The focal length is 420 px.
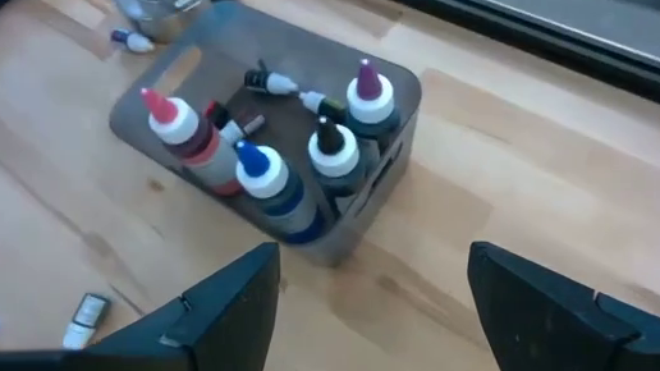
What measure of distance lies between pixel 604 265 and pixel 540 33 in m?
0.194

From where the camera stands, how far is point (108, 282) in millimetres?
338

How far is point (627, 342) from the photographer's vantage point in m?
0.059

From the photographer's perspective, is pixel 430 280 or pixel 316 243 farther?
pixel 430 280

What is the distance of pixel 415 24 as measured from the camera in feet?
1.280

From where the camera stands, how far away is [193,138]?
277mm

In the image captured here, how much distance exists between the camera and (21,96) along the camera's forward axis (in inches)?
17.76

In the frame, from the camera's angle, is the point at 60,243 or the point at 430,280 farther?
the point at 60,243

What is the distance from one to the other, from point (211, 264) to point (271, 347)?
0.082m

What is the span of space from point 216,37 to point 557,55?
0.934 feet

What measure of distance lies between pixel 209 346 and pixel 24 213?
41.3cm

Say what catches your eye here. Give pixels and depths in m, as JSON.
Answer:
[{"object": "box", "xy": [400, 94], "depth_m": 0.262}]

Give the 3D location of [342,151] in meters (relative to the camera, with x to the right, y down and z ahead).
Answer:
(0.007, -0.019, 0.233)

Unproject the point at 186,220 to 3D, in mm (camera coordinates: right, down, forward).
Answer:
(-119, 29, 349)

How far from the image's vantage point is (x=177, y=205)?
0.357m

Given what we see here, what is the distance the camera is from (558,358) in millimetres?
73

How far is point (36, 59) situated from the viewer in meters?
0.473
